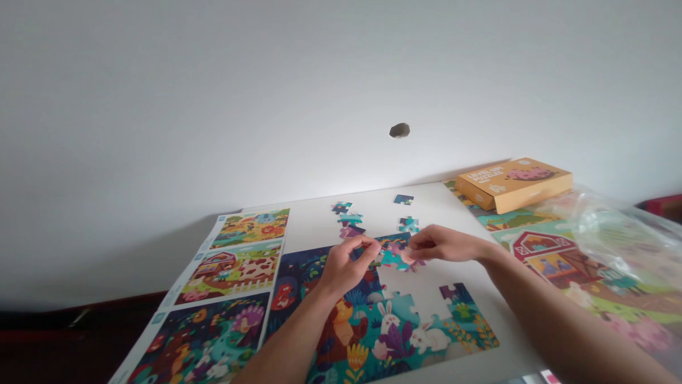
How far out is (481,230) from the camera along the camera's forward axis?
317 mm

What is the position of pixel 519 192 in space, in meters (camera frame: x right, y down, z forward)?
(0.385, 0.003, 0.310)

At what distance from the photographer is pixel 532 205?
325 mm

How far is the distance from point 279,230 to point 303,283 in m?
0.169

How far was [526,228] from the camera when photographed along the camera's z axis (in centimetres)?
29.7

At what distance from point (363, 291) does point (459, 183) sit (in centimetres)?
38.3

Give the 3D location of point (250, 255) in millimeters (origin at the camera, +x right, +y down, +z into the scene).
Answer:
(-177, 169, 402)

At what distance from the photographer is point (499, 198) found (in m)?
0.312

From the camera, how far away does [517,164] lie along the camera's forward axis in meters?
0.371

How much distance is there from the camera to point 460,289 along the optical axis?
0.250 m

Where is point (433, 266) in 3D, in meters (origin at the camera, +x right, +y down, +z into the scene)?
(0.167, 0.179, 0.291)

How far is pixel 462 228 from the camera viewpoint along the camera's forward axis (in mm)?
332

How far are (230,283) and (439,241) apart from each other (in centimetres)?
37.5

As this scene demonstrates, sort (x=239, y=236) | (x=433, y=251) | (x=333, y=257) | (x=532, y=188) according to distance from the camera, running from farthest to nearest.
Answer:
1. (x=239, y=236)
2. (x=532, y=188)
3. (x=333, y=257)
4. (x=433, y=251)

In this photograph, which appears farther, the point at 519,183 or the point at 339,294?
the point at 519,183

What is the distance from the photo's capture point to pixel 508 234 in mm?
296

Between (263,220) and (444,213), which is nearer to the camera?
(444,213)

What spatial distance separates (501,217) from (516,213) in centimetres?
4.0

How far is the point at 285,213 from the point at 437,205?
1.276 ft

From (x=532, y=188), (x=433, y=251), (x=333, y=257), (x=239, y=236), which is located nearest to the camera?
(x=433, y=251)

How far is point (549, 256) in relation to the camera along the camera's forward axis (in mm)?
246

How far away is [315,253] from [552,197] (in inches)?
22.09
